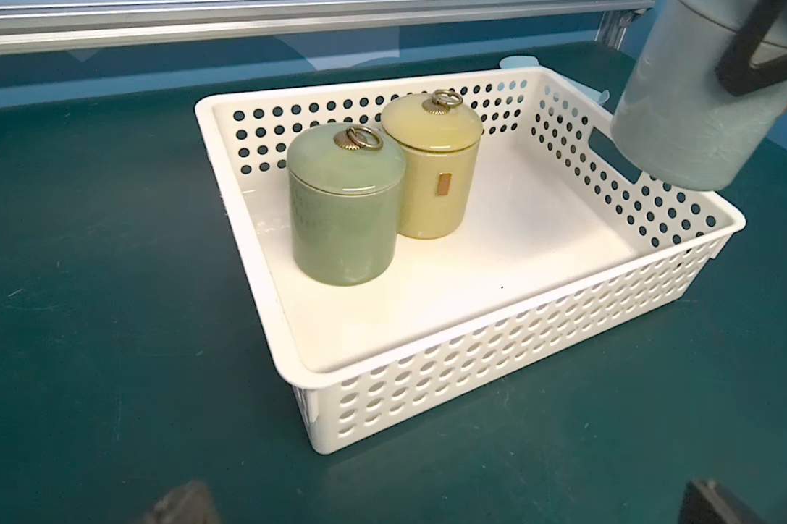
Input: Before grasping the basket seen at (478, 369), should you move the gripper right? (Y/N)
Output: Y
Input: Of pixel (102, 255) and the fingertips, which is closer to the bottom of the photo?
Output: the fingertips
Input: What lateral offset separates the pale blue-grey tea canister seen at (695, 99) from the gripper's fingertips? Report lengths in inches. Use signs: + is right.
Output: +4.8
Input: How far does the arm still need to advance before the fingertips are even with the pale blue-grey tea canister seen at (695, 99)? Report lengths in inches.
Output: 6.9
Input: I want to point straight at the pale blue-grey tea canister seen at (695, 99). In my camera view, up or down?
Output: up
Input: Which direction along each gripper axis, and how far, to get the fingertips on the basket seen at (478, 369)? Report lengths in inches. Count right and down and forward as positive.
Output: [+0.7, +4.6, +6.1]
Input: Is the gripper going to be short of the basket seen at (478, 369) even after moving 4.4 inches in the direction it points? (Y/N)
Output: Y
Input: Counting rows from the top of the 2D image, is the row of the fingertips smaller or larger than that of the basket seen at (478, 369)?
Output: larger
